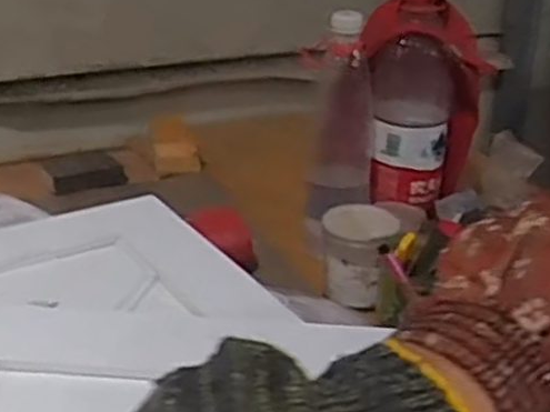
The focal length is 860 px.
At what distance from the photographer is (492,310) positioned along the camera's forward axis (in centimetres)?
26.9

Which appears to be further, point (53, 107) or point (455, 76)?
point (53, 107)

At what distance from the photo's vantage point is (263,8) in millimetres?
1541

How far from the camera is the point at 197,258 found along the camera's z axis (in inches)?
17.97

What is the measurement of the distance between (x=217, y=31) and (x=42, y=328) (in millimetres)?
1230

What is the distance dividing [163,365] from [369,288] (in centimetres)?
59.8

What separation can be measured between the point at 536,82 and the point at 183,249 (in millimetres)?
1408

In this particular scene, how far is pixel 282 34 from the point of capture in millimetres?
1582

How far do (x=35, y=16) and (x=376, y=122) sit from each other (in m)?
0.558

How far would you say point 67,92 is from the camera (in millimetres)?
1307

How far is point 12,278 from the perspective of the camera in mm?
442

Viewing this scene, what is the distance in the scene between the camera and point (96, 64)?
1.292 meters

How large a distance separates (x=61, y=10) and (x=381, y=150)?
57.5cm

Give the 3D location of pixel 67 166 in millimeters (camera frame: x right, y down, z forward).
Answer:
(-284, -55, 1169)

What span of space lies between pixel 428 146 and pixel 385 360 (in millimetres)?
775

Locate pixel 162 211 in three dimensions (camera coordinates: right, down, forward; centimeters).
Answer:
(-6.6, 0.3, 50.7)

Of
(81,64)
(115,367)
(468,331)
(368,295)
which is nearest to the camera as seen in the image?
(468,331)

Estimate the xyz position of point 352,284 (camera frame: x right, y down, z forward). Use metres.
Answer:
(0.084, 0.085, 0.923)

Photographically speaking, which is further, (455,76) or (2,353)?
(455,76)

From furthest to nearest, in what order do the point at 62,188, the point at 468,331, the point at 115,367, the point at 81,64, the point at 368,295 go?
the point at 81,64 > the point at 62,188 > the point at 368,295 > the point at 115,367 > the point at 468,331

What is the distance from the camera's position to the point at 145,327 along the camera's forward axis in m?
0.367

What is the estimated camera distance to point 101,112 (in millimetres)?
1338

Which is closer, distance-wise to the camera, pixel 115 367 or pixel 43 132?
pixel 115 367
